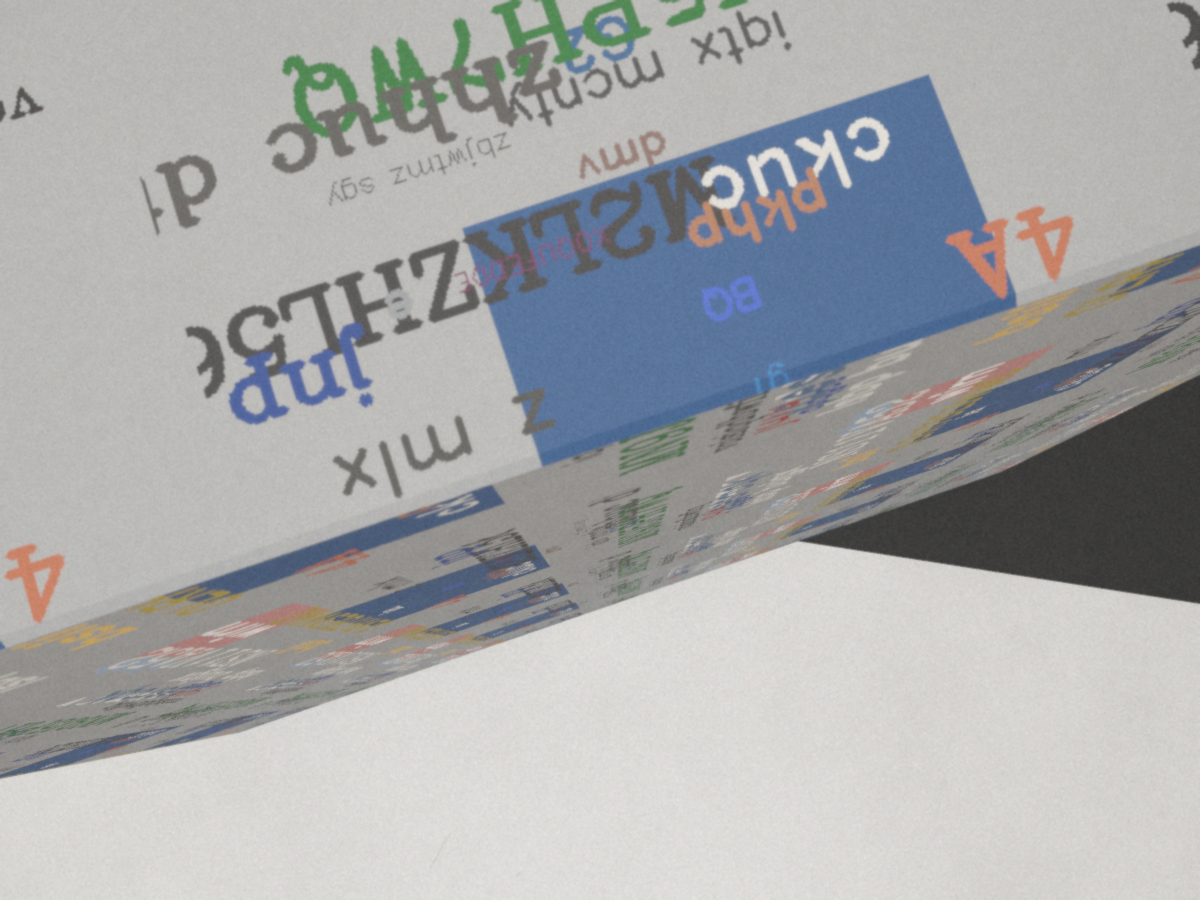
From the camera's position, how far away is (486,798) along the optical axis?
352 millimetres

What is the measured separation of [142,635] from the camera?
10.7cm

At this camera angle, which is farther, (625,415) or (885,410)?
(885,410)

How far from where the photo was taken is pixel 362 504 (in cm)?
9.1

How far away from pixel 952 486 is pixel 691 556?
0.115 meters

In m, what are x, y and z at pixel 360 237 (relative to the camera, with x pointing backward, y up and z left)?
(-0.094, 0.014, 0.016)

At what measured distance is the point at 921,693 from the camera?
1.164 ft

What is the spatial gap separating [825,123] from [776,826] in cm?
28.3

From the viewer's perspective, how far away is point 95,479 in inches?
3.60

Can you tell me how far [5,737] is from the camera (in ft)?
0.498

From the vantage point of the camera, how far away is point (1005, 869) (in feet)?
1.142

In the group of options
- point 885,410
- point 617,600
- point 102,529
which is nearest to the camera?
point 102,529

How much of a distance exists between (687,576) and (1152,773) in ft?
0.427

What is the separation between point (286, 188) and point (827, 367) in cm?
3.9

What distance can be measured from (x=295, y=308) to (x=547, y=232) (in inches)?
0.70

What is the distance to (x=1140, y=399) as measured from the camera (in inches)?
9.89

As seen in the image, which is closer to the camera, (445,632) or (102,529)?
(102,529)

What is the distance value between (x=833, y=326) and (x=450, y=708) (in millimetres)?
279

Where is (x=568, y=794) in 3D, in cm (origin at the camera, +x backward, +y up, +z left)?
(-35.2, -8.8, 0.8)

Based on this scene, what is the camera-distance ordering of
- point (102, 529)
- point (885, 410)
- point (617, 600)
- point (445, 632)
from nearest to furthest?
point (102, 529), point (885, 410), point (445, 632), point (617, 600)

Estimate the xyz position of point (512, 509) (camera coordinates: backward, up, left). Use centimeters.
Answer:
(-10.8, -0.5, 0.7)

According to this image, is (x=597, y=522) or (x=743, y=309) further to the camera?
(x=597, y=522)

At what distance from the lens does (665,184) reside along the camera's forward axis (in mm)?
94
